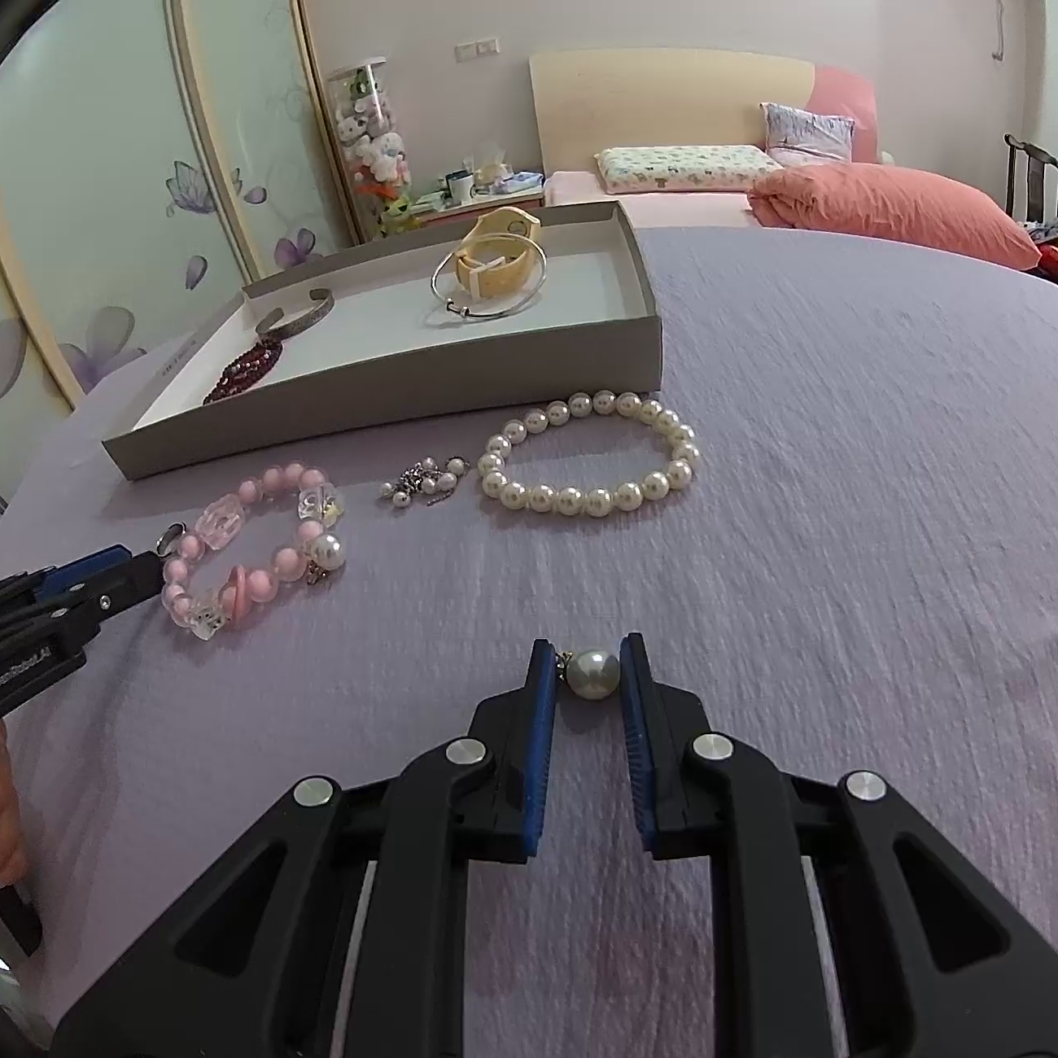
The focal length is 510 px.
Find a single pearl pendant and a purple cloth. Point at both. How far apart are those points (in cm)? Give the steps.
Single pearl pendant: at (593, 673), depth ≈ 12.1 cm
Purple cloth: at (915, 487), depth ≈ 15.6 cm
Gap across the image ≈ 12.9 cm
Depth gap = 15.6 - 12.1 = 3.5 cm
Distance = √(gap across the image² + depth gap²) = √(12.9² + 3.5²) = 13.4 cm
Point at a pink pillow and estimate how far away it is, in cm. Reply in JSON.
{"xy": [890, 207], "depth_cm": 78.7}
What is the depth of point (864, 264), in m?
0.292
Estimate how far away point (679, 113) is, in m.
1.472
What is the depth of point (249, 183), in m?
1.027
